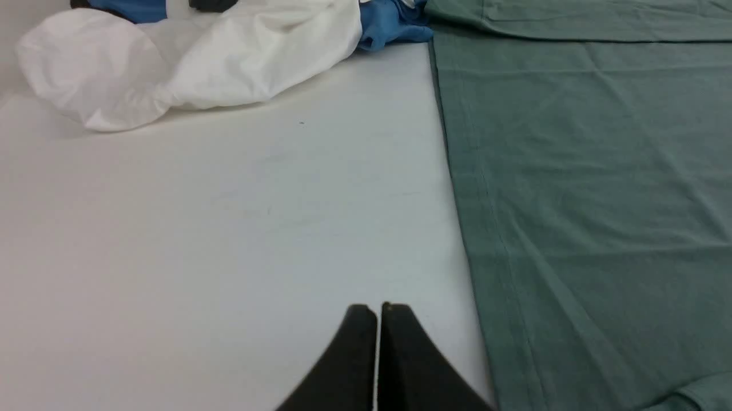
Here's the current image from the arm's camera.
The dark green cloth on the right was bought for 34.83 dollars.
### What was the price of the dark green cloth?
The dark green cloth cost 34.83 dollars.

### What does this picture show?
It shows a robot gripper over a pale surface with a flat green cloth on the right and crumpled white and blue fabric at the back.

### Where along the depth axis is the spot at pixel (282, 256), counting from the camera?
Approximately 29.7 centimetres.

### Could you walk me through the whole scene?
A pale, smooth surface fills much of the view, with a bunched-up white cloth and some blue and black fabric at its far edge. A large dark green cloth lies spread out on the right. The dark tips of a gripper poke in from the bottom.

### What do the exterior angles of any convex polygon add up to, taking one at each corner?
They always add up to 360 degrees.

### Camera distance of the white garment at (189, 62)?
Approximately 39.9 centimetres.

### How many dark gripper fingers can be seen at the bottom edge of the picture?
There are two dark gripper fingers, side by side.

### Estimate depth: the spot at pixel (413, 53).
Approximately 48.3 centimetres.

